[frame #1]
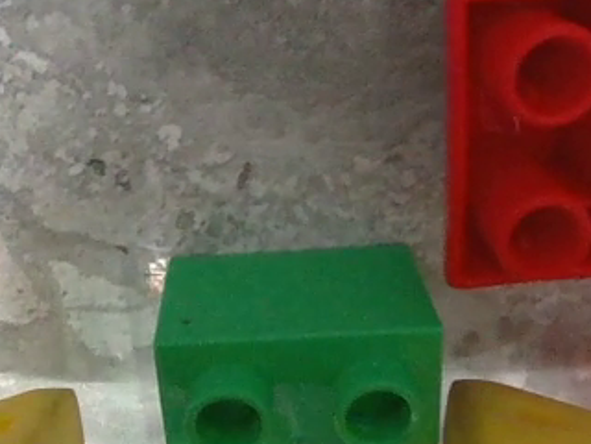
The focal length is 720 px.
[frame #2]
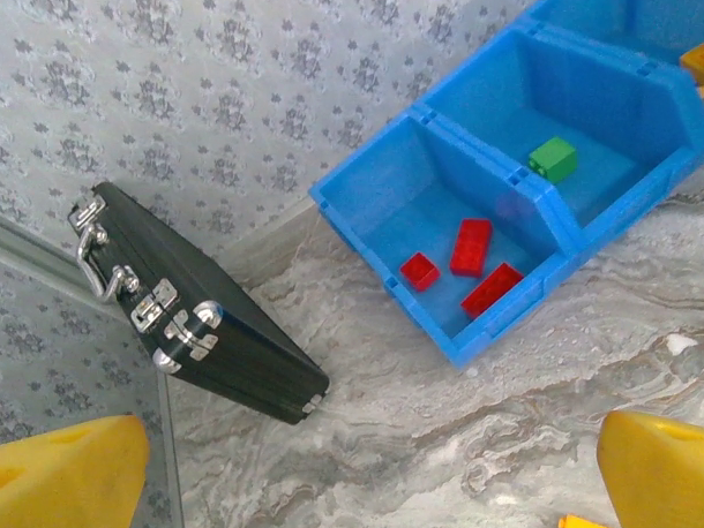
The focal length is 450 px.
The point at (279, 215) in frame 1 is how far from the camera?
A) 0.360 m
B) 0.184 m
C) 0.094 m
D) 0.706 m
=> C
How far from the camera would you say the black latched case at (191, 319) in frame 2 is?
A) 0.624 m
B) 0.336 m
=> B
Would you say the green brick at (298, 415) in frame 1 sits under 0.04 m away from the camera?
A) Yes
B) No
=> B
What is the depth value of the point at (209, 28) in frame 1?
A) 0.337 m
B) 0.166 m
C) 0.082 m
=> C
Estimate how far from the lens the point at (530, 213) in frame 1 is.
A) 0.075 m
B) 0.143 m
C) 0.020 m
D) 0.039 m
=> A
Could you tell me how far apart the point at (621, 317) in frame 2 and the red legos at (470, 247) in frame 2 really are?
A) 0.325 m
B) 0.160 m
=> B
